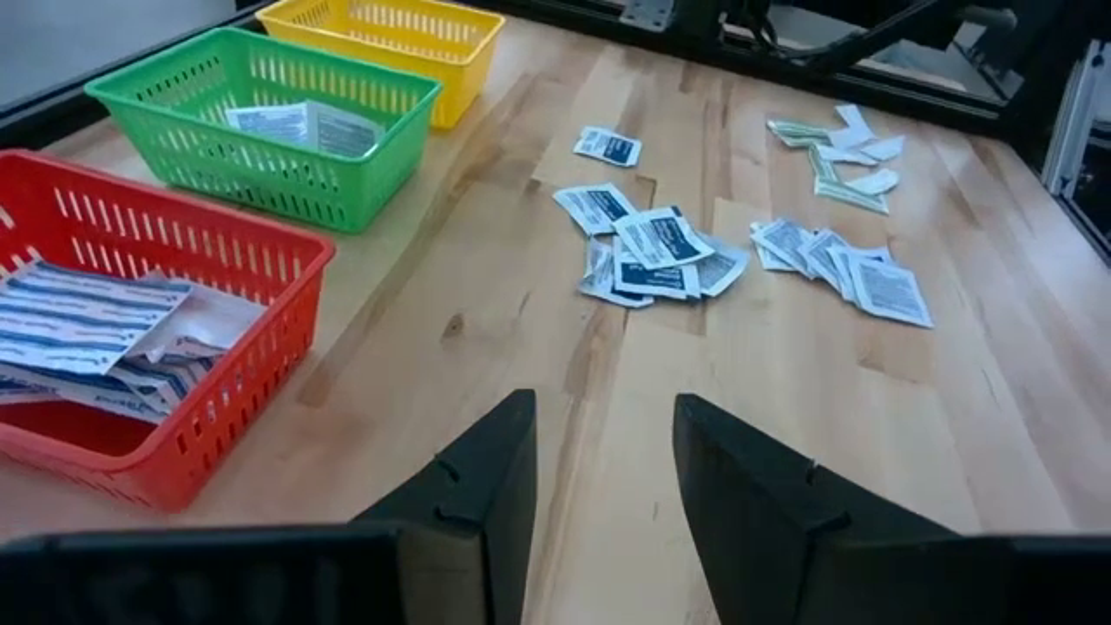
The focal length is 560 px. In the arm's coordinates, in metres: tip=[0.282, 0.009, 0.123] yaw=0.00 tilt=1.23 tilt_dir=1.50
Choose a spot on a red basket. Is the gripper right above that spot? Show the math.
Red basket: at (94, 223)
Where the gripper would land: below the picture
Gap right in the picture ≈ -0.205 m
Gap up in the picture ≈ 0.142 m
Picture right, in the arm's axes = (cos(yaw), sin(yaw)) = (cos(0.00), sin(0.00)) = (1.000, 0.000)
Picture up, in the arm's axes = (-sin(yaw), cos(yaw)) = (0.000, 1.000)
Move = gap right * picture right + gap up * picture up = -0.205 * (1.000, 0.000) + 0.142 * (0.000, 1.000) = (-0.205, 0.142) m
Target = tip + move = (0.282, 0.009) + (-0.205, 0.142) = (0.077, 0.151) m
Distance to move = sqrt((-0.205)^2 + 0.142^2) = 0.249 m
Lined up (within 0.02 m)? 0.249 >= 0.02, so no
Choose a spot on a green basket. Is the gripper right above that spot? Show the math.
Green basket: at (264, 179)
Where the gripper would land: below the picture
Gap right in the picture ≈ -0.157 m
Gap up in the picture ≈ 0.204 m
Picture right, in the arm's axes = (cos(yaw), sin(yaw)) = (cos(0.00), sin(0.00)) = (1.000, 0.000)
Picture up, in the arm's axes = (-sin(yaw), cos(yaw)) = (0.000, 1.000)
Move = gap right * picture right + gap up * picture up = -0.157 * (1.000, 0.000) + 0.204 * (0.000, 1.000) = (-0.157, 0.204) m
Target = tip + move = (0.282, 0.009) + (-0.157, 0.204) = (0.125, 0.213) m
Distance to move = sqrt((-0.157)^2 + 0.204^2) = 0.257 m
Lined up (within 0.02 m)? 0.257 >= 0.02, so no
